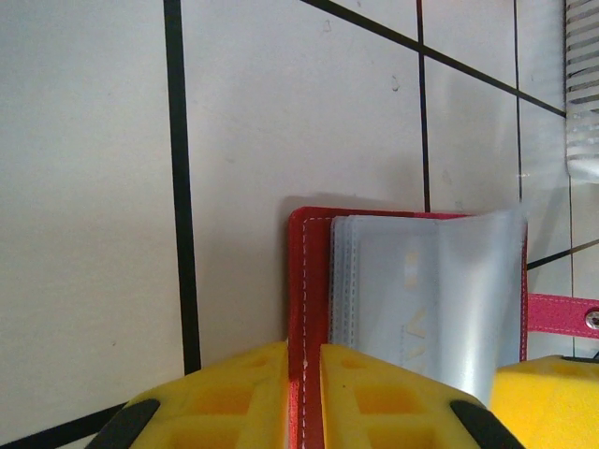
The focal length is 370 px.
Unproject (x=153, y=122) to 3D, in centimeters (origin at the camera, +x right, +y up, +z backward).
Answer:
(-3.0, 2.2, -7.7)

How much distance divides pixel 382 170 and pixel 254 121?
0.172 ft

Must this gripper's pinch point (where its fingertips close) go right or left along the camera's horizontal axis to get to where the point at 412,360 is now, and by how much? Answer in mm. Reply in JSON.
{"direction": "right", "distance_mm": 34}

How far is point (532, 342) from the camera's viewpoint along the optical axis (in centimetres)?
22.0

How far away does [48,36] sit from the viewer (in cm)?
6.5

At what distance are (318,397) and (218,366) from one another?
3.2 cm

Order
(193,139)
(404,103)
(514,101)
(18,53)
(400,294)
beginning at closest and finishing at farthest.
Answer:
1. (18,53)
2. (193,139)
3. (400,294)
4. (404,103)
5. (514,101)

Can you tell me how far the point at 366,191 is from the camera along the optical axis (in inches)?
4.78

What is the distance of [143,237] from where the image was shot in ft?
0.248

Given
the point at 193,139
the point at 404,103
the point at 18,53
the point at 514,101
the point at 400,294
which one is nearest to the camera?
the point at 18,53

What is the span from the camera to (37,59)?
0.210 ft

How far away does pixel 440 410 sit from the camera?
0.061 meters

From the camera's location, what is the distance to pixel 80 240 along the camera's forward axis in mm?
68

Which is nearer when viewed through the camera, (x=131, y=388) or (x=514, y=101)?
(x=131, y=388)

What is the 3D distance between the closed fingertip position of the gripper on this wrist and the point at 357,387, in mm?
27

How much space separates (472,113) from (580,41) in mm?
166

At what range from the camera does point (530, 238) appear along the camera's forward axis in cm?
21.8

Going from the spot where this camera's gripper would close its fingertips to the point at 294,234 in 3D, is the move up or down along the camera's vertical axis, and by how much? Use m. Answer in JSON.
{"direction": "up", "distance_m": 0.032}

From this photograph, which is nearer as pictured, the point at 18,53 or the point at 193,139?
the point at 18,53

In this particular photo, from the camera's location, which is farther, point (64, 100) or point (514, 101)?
point (514, 101)

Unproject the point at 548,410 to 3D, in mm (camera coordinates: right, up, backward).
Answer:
(86, -63, -125)

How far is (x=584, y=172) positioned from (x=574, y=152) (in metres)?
0.016

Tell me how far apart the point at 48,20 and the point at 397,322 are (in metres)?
0.108

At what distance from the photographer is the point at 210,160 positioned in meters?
0.085

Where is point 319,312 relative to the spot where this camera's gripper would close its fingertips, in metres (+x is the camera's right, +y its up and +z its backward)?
(0.004, 0.012, -0.004)

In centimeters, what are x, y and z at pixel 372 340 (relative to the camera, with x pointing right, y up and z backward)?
(2.1, -3.2, -10.3)
